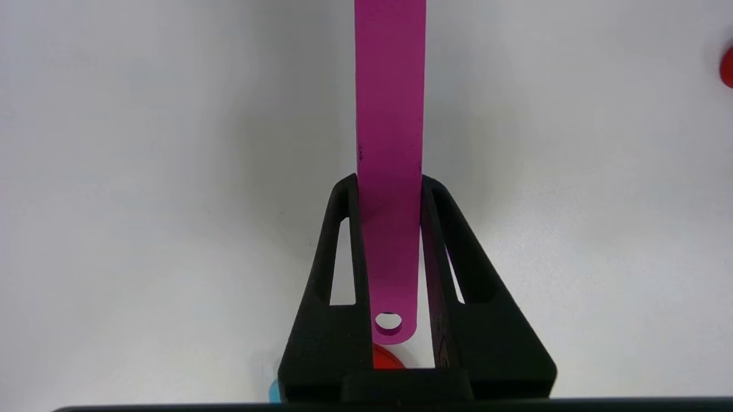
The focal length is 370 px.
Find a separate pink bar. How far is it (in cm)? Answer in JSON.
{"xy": [390, 19], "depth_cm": 10.2}
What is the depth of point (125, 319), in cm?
17.6
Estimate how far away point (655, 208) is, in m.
0.151
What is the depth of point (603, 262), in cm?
15.8
